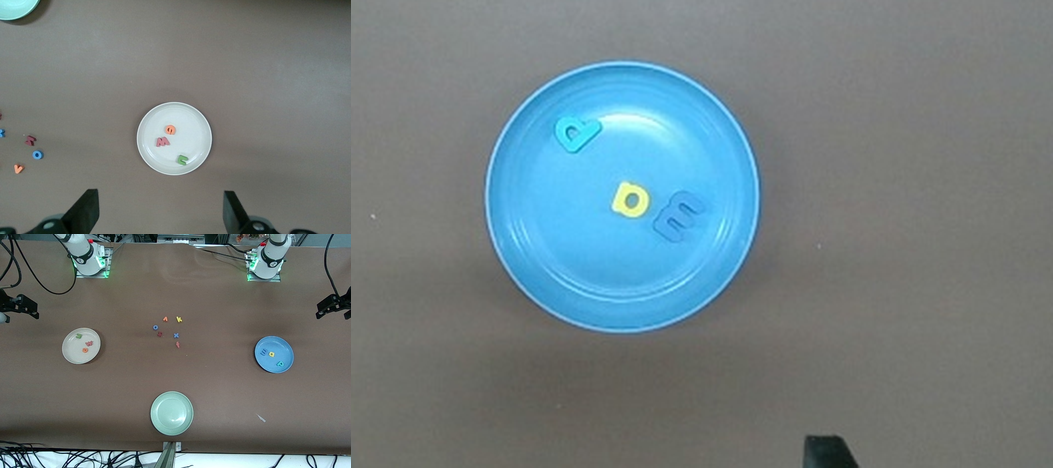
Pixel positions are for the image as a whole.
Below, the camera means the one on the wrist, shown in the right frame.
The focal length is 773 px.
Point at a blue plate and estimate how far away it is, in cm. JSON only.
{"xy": [584, 275], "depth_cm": 57.7}
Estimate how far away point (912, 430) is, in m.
0.600
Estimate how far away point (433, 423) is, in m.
0.594
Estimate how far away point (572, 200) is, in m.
0.572
